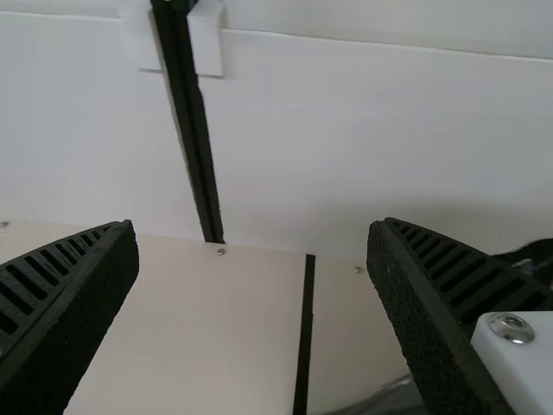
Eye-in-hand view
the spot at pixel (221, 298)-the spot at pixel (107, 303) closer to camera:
the spot at pixel (107, 303)
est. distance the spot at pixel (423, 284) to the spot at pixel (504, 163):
43 centimeters
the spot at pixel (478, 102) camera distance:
37 centimeters
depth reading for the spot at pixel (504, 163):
42 centimeters
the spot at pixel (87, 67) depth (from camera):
39 centimeters
